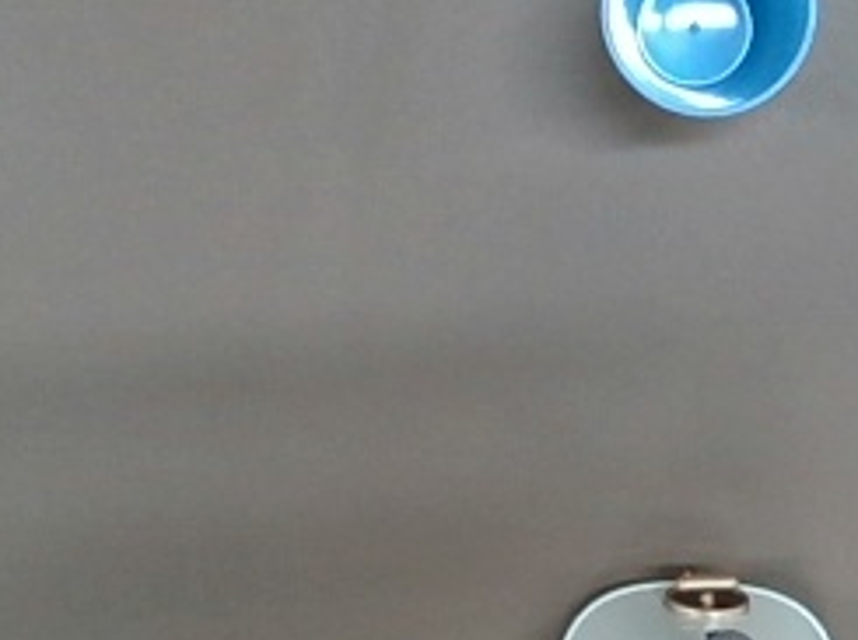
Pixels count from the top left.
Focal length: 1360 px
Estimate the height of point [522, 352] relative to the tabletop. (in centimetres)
approx. 0.0 cm

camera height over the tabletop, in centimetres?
approx. 64.0 cm

